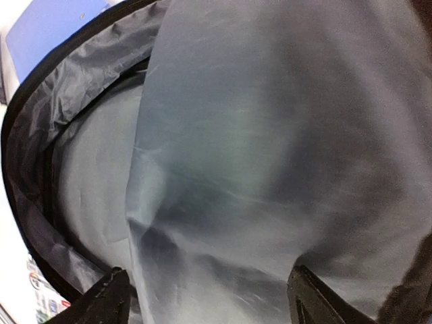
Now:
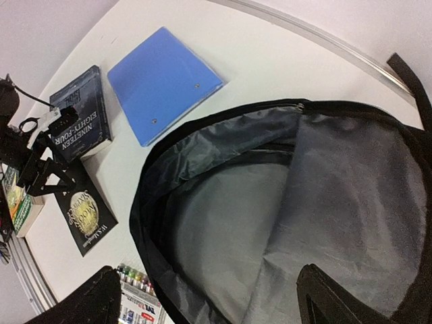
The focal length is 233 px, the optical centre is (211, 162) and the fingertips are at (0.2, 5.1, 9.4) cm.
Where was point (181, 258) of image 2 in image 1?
[75, 225]
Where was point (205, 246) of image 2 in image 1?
[98, 206]
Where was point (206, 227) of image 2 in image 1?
[95, 180]
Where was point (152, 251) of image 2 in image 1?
[36, 222]
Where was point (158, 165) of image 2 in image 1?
[29, 111]
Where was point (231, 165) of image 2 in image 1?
[115, 92]
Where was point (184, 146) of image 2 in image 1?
[55, 81]
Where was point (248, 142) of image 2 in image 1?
[126, 56]
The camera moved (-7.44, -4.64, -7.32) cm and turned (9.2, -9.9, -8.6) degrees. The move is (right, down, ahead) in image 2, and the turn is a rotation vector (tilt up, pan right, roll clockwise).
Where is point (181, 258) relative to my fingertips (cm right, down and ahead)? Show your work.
Match in image 1: (75, 225)
Lens distortion: too large to triangulate
Depth by eye ≈ 29.2 cm
Right of the camera ≈ -3.9 cm
Down from the camera ≈ 12.8 cm
From the fingertips = (right, down, depth) - fingertips = (-3.9, 12.8, 29.2) - (0.2, 5.1, 9.4) = (-4.1, 7.7, 19.8) cm
If I closed now, would that point be between the fingertips? no
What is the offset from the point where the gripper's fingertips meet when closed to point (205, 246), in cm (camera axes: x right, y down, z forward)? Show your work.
Match in image 1: (98, 206)
Lens distortion: too large to triangulate
Depth by eye ≈ 28.8 cm
Right of the camera ≈ -0.7 cm
Down from the camera ≈ 10.9 cm
From the fingertips = (right, down, depth) - fingertips = (-0.7, 10.9, 28.8) - (0.2, 5.1, 9.4) = (-0.9, 5.8, 19.4) cm
If I closed now, would that point be between the fingertips? no
